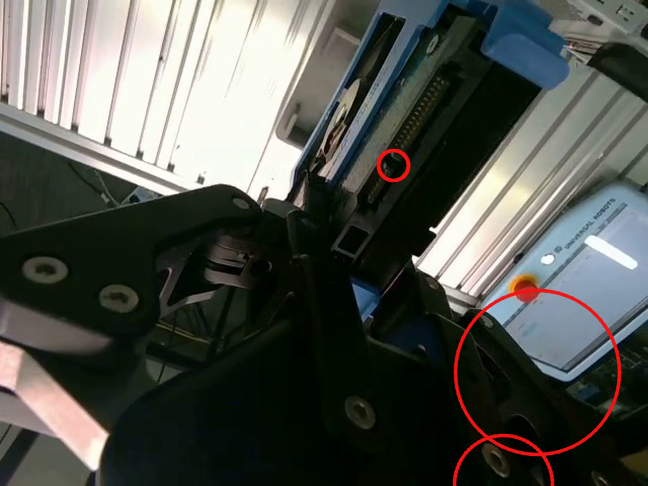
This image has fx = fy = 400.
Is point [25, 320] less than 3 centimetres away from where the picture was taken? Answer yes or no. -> no
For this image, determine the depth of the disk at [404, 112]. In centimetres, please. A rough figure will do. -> 10
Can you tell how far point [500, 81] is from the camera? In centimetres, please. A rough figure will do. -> 9
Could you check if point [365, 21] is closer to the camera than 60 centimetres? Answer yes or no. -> yes
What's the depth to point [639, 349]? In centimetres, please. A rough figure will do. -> 166
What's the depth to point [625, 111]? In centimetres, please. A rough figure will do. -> 46
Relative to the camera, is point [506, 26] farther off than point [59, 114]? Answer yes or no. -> no
